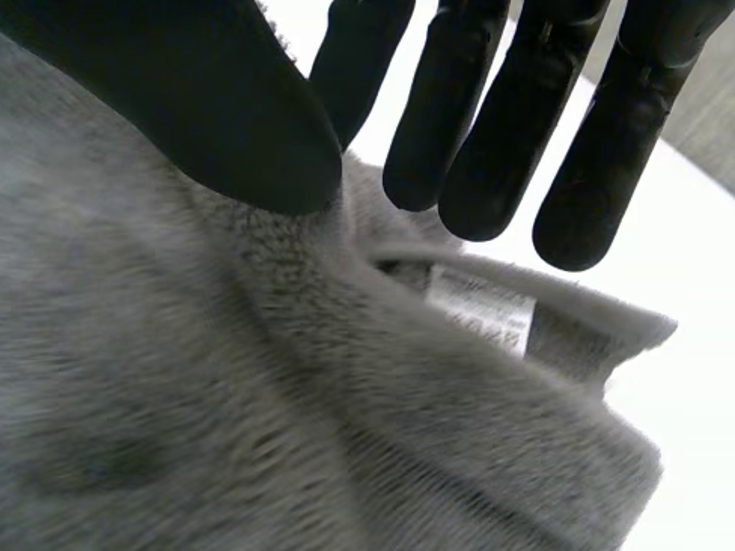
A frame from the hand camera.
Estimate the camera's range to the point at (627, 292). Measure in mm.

Around 364 mm.

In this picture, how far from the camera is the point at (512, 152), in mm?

The camera is 127 mm from the point at (512, 152).

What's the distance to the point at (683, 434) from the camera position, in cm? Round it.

Roughly 28 cm.

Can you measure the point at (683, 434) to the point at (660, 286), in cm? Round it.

It's about 14 cm.

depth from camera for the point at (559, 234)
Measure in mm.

That's 118 mm.

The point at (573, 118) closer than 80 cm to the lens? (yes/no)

yes

